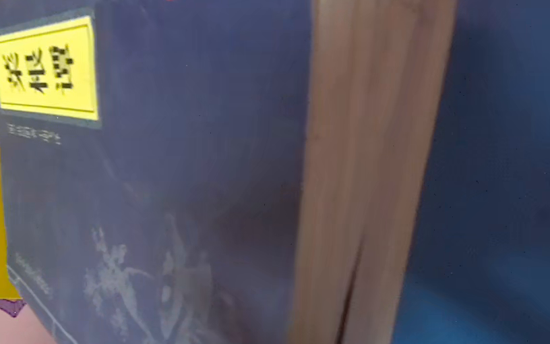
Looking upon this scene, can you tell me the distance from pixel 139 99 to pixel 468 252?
0.291ft

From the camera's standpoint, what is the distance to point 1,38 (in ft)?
0.501

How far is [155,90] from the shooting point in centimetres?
10.1

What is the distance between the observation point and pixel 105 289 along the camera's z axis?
132 mm

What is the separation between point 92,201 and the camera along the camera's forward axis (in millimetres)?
133

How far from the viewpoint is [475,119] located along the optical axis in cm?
13.0

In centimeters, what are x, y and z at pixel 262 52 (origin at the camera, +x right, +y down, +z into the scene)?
(-0.3, -1.9, 7.8)

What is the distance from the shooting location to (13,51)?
0.149 metres

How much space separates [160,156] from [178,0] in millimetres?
34

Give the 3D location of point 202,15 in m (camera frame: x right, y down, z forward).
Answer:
(-0.014, -0.028, 0.085)

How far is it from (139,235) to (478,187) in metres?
0.085

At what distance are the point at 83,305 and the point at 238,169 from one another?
0.090 m

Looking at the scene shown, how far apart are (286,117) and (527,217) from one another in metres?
0.070

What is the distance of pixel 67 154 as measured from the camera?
141mm

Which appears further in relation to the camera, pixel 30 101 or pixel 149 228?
pixel 30 101

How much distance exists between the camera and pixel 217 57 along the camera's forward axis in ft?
0.279

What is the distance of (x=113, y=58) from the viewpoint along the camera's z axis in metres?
0.112

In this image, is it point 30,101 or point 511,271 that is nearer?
point 511,271

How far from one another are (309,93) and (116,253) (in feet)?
0.255

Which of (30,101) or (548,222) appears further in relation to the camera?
(30,101)

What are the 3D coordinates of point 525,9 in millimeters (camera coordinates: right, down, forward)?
(59, -38, 126)
